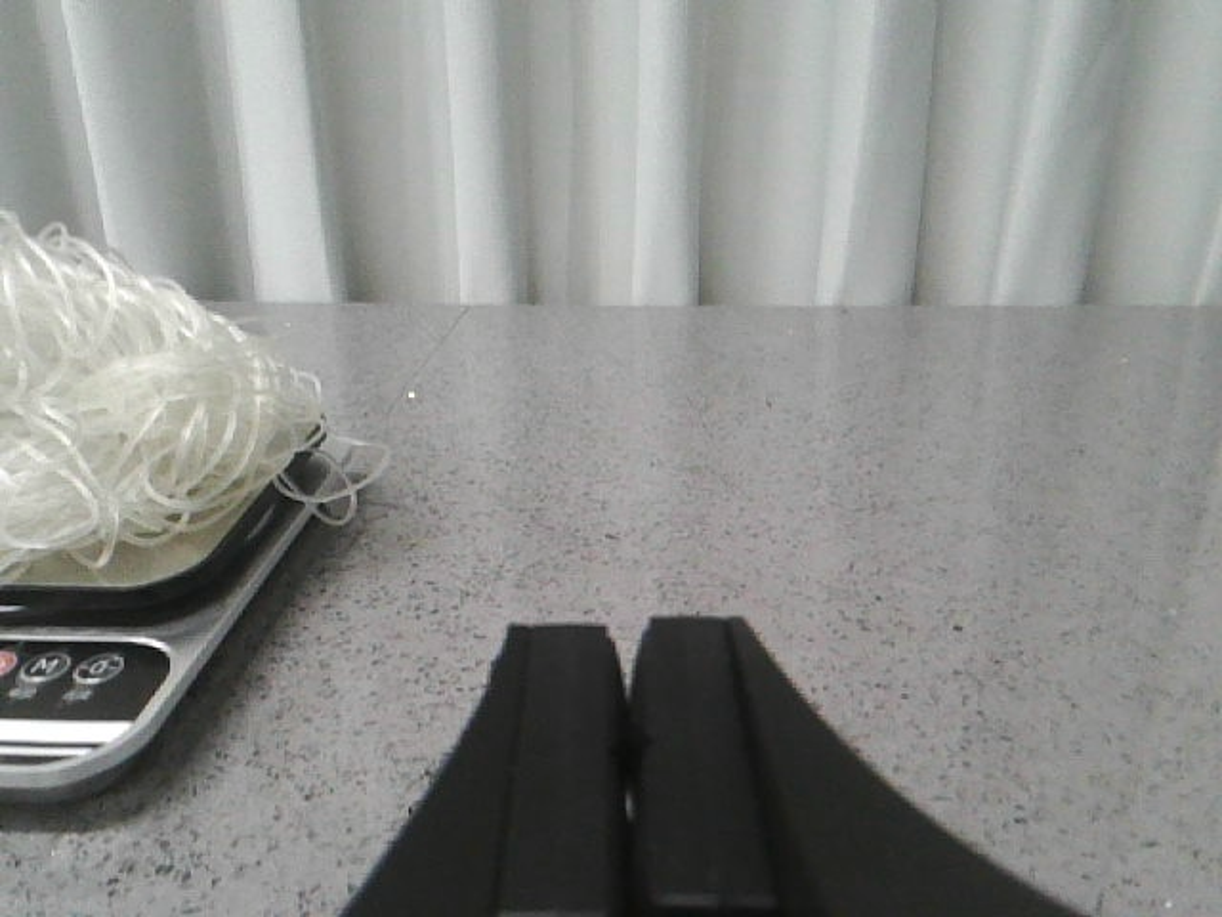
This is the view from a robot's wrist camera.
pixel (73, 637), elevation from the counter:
0.022 m.
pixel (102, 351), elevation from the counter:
0.089 m.
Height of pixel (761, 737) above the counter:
0.121 m.
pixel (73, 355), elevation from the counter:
0.088 m.
